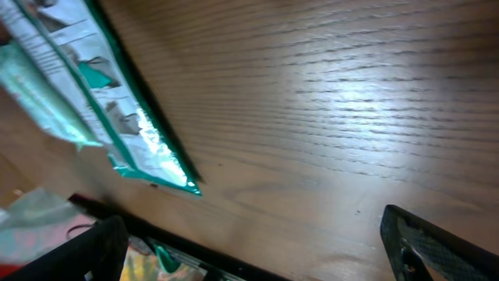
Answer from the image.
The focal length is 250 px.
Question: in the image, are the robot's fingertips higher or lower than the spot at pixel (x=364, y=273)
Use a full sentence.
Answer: The robot's fingertips are higher in the image.

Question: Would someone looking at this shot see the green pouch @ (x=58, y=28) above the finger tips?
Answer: Yes.

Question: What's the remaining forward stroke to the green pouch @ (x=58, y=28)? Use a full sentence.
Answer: The fingertips would draw level with the green pouch @ (x=58, y=28) after a forward move of 0.116 metres.

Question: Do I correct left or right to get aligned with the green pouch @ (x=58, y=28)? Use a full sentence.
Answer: Relative to the gripper, the green pouch @ (x=58, y=28) is on the left.

